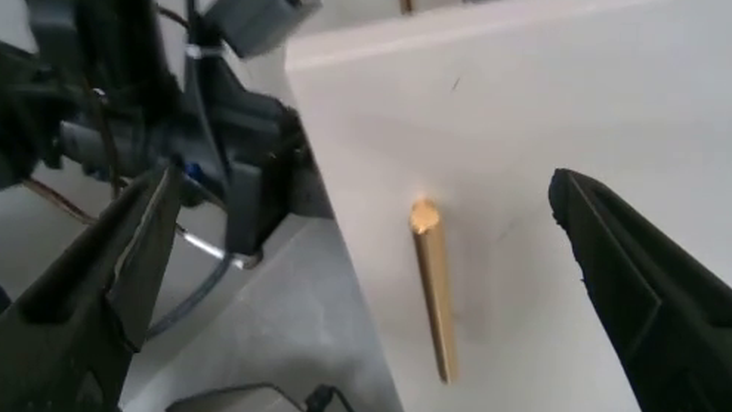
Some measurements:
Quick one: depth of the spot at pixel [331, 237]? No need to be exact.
Close to 1010 millimetres.
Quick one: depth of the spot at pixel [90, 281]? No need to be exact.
Close to 78 millimetres.
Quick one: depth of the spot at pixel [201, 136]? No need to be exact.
Close to 245 millimetres.
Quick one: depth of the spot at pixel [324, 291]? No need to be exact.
Close to 932 millimetres.
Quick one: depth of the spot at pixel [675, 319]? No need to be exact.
Close to 80 millimetres.
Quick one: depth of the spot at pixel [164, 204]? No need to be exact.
Close to 102 millimetres.
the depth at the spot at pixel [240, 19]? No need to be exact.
222 millimetres, roughly.
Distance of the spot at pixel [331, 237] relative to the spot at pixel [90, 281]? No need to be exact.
That's roughly 934 millimetres.
